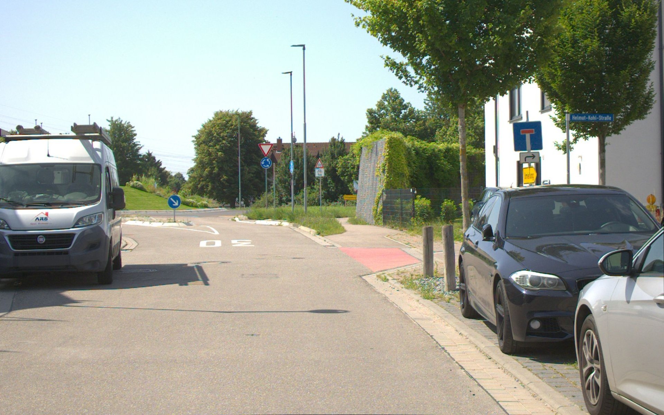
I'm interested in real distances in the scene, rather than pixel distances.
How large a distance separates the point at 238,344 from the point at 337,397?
3130 millimetres

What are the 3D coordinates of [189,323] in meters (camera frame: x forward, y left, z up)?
(13.25, 1.57, -1.34)

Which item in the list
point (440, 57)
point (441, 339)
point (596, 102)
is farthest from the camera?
point (596, 102)

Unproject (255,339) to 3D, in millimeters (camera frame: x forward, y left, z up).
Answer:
(11858, 749, -1351)

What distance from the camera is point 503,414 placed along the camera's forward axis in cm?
803

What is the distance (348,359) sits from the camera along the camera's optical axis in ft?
34.3

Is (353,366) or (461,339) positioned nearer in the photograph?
(353,366)

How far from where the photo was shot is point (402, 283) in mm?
18848

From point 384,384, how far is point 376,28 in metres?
9.19

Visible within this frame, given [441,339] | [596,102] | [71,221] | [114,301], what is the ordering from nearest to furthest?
[441,339] < [114,301] < [71,221] < [596,102]

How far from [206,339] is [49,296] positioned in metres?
5.68

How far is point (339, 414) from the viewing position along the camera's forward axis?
804 cm

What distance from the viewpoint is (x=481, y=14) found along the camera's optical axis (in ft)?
53.2

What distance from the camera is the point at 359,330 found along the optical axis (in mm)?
12588

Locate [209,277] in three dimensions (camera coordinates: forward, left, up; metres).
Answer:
(20.10, 2.05, -1.25)

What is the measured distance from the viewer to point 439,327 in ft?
42.6

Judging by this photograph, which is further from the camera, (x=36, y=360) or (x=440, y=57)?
(x=440, y=57)

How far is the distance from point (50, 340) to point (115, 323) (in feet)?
4.59

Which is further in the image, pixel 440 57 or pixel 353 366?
pixel 440 57

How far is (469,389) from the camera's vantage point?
29.3ft

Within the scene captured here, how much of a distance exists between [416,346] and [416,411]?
3.22m

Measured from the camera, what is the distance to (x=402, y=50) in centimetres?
1720

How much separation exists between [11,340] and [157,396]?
3669mm
